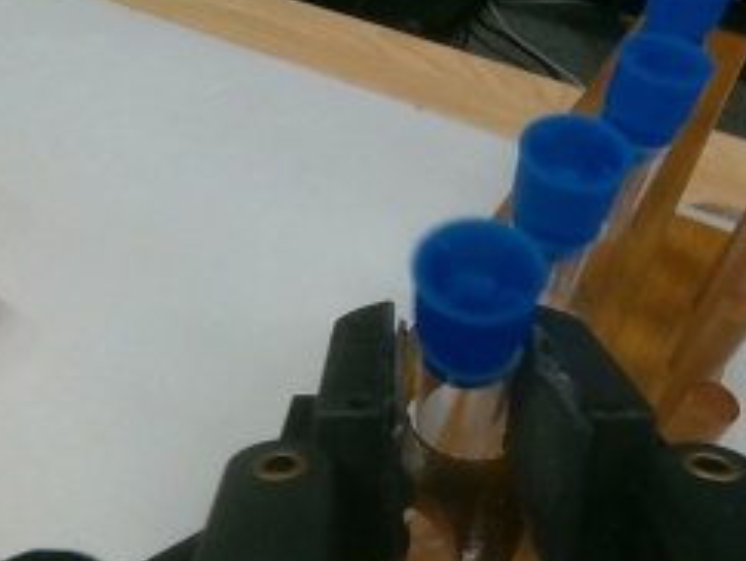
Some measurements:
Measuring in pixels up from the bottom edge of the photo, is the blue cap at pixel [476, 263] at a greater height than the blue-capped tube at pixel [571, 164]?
No.
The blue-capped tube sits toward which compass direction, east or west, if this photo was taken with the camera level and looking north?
East.
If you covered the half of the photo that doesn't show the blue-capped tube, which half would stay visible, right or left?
Right.
